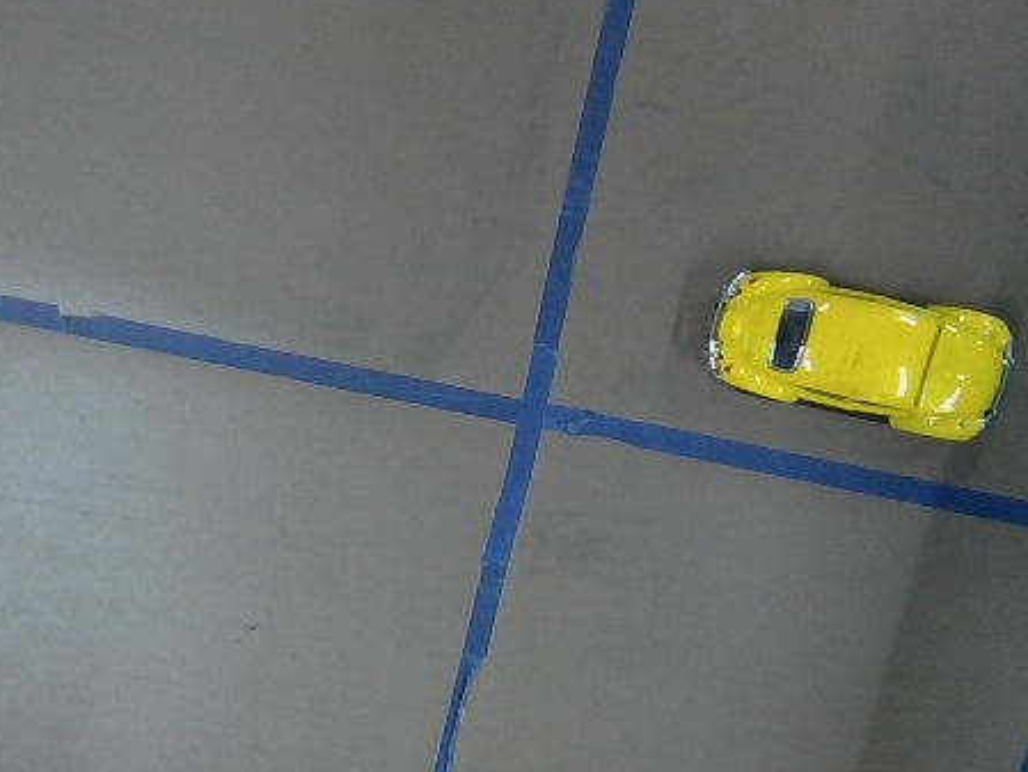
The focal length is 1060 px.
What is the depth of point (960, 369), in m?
0.385
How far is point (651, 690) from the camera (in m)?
0.445
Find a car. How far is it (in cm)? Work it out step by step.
Position in the image: (919, 367)
Endpoints: (712, 322), (1003, 384)
Size in pixels = √((1003 - 712)² + (384 - 322)²) = 298 px
Physical size ≈ 10.8 cm
Distance from the camera = focal length × physical size / size in pixels = 1060 × 10.8 / 298 = 38.4 cm
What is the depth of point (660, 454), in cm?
42.4
